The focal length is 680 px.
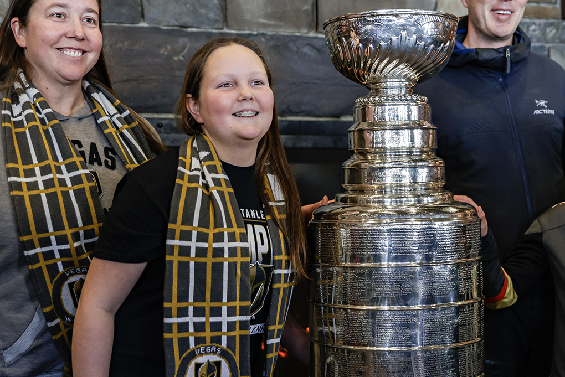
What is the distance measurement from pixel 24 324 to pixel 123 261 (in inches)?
15.9

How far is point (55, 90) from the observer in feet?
6.03

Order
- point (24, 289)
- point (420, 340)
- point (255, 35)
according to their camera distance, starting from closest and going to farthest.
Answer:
1. point (420, 340)
2. point (24, 289)
3. point (255, 35)

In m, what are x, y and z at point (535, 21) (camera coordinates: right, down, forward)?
(1.11, -0.73, 2.96)

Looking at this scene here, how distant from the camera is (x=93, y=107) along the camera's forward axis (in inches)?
74.7

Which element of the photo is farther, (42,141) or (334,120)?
(334,120)

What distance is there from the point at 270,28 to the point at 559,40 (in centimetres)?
128

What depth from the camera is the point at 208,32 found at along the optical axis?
111 inches

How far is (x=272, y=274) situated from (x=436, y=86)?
99cm

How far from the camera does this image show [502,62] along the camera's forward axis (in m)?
2.15

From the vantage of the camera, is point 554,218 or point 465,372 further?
point 554,218

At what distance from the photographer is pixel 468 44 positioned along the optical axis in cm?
224

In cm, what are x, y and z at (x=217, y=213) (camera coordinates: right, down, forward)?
(-14, 6, 148)

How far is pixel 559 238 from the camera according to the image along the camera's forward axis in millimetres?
1914

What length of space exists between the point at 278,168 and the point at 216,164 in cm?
19

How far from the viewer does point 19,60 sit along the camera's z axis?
1.84 metres

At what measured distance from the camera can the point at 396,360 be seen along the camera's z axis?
141 cm

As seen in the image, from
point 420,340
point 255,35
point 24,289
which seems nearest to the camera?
point 420,340

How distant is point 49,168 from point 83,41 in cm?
34

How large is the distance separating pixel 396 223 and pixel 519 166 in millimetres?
876

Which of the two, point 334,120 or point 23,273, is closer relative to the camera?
point 23,273

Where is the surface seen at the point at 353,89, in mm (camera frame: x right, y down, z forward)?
(300, -417, 2902)

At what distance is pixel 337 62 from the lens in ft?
5.38
